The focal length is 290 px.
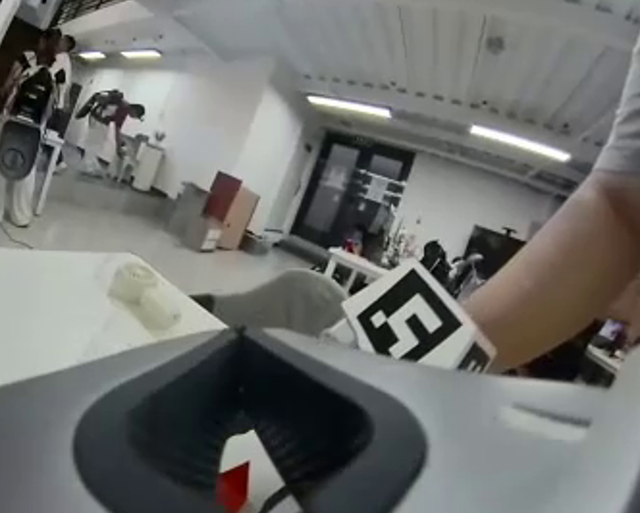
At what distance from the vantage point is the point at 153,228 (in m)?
3.288

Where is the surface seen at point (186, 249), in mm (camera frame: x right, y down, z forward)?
(-1544, -35, 3187)

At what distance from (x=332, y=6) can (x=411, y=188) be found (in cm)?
307.8

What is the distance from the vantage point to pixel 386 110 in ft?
11.512

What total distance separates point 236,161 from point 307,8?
209.9 centimetres

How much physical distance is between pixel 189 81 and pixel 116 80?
74.51 inches

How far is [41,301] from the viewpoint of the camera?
0.878ft

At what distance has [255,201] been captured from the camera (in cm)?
410.7

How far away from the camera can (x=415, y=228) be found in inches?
187.53

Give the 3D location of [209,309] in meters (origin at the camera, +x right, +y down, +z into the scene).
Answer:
(-0.335, 0.177, 0.877)

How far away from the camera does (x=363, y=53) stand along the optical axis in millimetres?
2962

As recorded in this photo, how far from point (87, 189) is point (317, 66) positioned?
355.5 centimetres

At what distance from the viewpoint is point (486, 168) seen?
432.2cm

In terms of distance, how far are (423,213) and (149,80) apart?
5259mm

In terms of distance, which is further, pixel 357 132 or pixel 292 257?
pixel 292 257

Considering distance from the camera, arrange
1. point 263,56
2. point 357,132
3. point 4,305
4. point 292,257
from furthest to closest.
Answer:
1. point 292,257
2. point 357,132
3. point 263,56
4. point 4,305

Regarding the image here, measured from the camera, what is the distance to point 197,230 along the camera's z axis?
10.639 feet

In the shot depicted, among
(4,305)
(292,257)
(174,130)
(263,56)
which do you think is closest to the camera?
(4,305)

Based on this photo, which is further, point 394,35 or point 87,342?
point 394,35

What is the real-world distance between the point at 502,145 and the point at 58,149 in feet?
17.776

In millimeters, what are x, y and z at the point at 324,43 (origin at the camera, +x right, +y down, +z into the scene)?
(197, -2486, 2944)

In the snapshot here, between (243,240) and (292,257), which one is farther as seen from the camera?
(292,257)

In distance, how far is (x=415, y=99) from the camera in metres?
3.686
